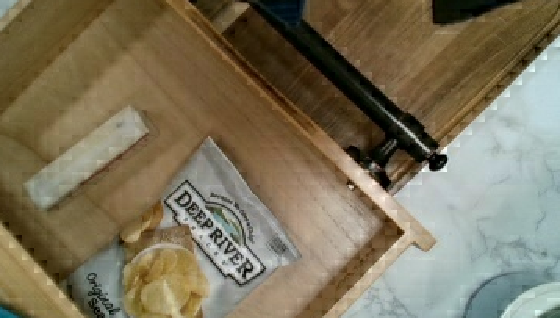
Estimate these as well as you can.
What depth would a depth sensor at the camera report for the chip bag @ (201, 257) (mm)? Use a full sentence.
The chip bag @ (201, 257) sits 406 millimetres from the camera.
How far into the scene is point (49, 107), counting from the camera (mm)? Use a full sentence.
The range from the camera to point (49, 107) is 462 millimetres.
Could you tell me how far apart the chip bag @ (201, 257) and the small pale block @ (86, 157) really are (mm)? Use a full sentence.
A straight line from the chip bag @ (201, 257) to the small pale block @ (86, 157) would be 133 millimetres long.
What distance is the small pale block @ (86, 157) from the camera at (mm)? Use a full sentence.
The picture puts the small pale block @ (86, 157) at a depth of 419 millimetres.
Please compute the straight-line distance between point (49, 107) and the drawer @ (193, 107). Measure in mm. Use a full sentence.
The real-world distance between point (49, 107) and the drawer @ (193, 107) is approximately 141 millimetres.
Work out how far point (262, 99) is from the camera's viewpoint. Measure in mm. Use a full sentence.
The z-distance from the camera to point (262, 99) is 446 millimetres.
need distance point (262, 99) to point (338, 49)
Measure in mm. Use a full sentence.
A string stretched from point (262, 99) to point (338, 49) would measure 88 millimetres.
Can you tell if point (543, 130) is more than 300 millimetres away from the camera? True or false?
True
